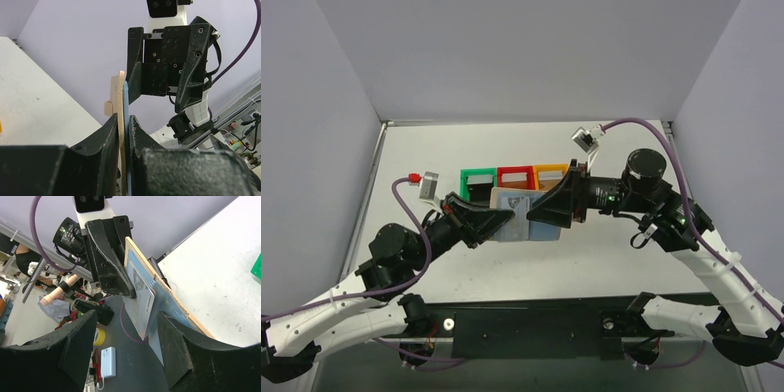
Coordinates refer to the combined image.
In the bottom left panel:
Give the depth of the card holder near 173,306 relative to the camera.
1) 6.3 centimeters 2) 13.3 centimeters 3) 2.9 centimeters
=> 2
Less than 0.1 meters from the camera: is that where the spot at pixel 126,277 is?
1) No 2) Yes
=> 1
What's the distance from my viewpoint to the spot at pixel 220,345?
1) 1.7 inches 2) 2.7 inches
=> 2
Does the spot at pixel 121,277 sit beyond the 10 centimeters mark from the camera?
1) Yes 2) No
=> 1
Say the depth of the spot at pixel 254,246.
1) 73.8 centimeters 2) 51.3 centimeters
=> 2
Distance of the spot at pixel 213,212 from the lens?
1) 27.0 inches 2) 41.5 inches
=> 1
